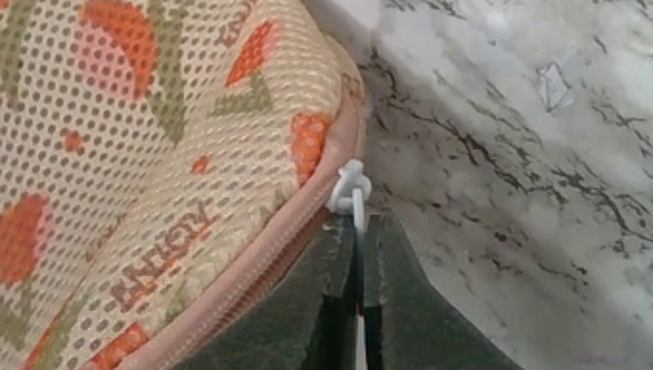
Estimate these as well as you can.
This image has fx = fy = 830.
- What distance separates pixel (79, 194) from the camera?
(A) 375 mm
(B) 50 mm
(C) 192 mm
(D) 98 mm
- C
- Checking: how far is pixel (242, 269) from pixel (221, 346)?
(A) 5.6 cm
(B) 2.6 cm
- A
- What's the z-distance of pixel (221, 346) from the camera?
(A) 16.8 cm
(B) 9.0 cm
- B
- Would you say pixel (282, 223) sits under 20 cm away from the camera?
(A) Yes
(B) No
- A
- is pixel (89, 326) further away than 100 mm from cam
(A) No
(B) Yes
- B
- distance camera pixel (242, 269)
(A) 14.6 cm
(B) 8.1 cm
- A
